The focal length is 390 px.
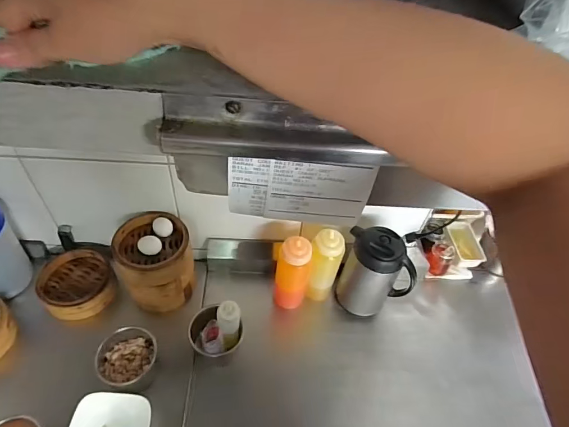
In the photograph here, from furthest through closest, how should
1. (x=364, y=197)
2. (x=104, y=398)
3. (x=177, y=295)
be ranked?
1. (x=177, y=295)
2. (x=104, y=398)
3. (x=364, y=197)

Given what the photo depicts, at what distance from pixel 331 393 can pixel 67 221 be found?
31.16 inches

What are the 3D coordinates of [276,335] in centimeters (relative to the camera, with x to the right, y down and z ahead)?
(-2.3, 34.9, 111.5)

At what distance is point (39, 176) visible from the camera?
2.852 feet

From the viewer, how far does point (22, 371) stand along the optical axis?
96.0cm

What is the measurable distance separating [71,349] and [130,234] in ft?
1.225

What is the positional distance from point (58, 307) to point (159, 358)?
26.4 centimetres

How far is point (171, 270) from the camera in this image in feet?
2.811

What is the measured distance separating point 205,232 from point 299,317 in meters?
0.363

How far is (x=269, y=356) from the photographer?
109.6 centimetres

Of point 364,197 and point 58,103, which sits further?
point 364,197

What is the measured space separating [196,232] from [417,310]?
61.6 cm

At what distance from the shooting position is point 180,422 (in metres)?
0.821

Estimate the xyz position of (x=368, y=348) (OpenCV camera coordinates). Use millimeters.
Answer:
(214, 340, 982)

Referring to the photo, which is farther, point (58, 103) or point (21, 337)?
point (21, 337)

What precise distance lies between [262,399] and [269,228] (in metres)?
0.461

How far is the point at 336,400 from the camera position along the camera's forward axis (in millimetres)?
967

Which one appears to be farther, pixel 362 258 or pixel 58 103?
pixel 362 258

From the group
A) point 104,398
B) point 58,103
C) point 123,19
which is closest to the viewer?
point 123,19

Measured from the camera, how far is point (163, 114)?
0.253 metres

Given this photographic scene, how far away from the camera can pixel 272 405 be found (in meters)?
1.033

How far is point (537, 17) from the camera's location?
286 mm

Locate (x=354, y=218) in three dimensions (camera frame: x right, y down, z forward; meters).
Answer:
(0.060, 0.004, 0.328)
